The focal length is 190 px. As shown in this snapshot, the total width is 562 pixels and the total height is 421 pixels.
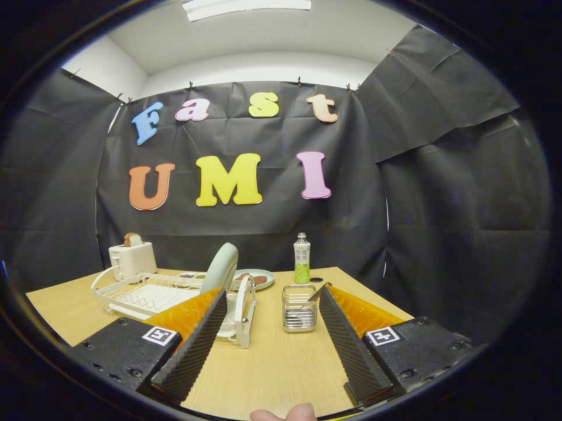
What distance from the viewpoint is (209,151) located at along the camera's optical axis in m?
0.985

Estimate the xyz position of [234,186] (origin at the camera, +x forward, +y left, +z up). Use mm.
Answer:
(986, 249, 147)

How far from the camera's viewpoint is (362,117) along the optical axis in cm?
108.1

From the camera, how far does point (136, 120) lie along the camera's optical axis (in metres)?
0.864

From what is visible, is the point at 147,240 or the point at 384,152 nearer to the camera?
the point at 147,240

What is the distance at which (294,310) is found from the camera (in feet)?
1.063

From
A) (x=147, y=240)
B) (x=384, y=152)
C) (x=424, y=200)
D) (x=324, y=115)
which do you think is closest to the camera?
(x=424, y=200)

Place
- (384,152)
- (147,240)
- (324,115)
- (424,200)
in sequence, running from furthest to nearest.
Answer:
(324,115) → (384,152) → (147,240) → (424,200)

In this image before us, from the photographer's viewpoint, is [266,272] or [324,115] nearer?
[266,272]

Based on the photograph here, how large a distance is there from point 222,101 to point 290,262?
125.0 cm

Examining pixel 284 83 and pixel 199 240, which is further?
pixel 284 83

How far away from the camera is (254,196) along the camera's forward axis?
39.09 inches

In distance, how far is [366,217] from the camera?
1.019m

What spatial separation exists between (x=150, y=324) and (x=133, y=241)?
75.1 centimetres

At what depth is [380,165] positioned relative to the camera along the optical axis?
3.413 ft

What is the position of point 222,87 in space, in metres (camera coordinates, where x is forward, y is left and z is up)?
(1.035, 0.418, 1.038)

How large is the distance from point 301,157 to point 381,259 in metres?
0.851

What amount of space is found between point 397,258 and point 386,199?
406mm

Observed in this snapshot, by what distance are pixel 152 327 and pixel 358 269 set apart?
111.4 cm

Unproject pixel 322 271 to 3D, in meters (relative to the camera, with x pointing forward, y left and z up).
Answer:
(0.827, -0.194, -0.323)

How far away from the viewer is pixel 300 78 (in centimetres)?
112.8

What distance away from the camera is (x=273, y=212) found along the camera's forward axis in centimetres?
98.7

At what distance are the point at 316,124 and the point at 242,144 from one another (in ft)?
1.631
